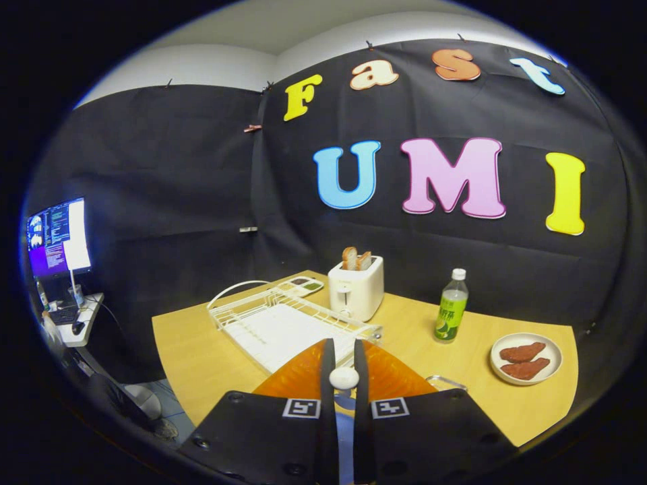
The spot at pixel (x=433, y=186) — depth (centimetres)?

63.8 centimetres

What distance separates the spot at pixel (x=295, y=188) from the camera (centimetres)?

104.9 centimetres

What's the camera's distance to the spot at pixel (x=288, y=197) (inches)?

42.9 inches

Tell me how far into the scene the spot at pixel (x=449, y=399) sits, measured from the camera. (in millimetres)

52 millimetres

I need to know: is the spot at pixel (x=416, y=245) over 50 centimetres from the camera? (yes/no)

yes

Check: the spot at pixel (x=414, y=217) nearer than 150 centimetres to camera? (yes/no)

yes

